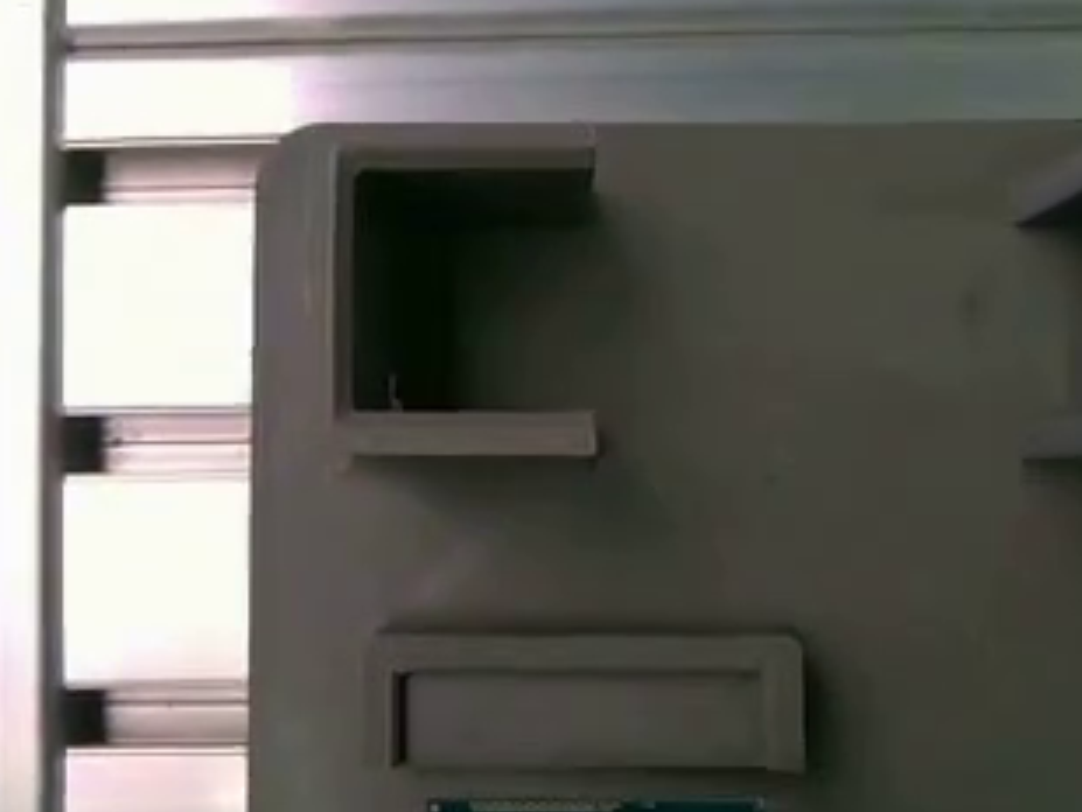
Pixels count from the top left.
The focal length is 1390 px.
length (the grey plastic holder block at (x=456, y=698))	2 in.
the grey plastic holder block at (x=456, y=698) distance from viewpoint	7 in.
